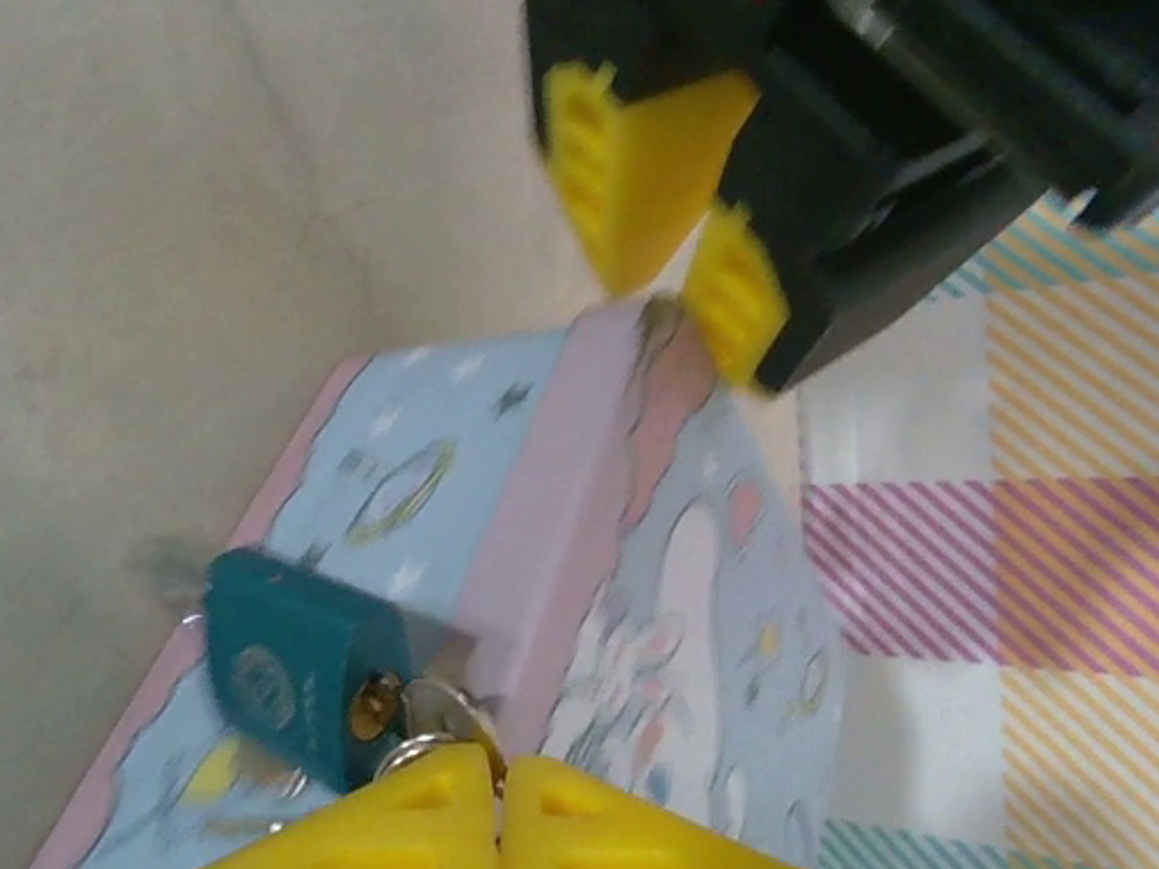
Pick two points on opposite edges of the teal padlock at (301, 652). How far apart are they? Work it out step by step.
Physical span ≈ 2.3 cm
Edge pixels: (263, 745), (331, 580)
Span in pixels = √((331 - 263)² + (745 - 580)²) = 178 px
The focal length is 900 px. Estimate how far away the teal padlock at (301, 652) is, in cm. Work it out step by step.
Depth = focal length × physical span / span in pixels = 900 × 2.3 / 178 = 11.6 cm
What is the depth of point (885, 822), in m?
0.450
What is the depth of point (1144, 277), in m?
0.383
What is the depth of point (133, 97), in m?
0.153
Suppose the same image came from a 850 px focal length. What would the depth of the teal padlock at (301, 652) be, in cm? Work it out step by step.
Depth = focal length × physical span / span in pixels = 850 × 2.3 / 178 = 11.0 cm
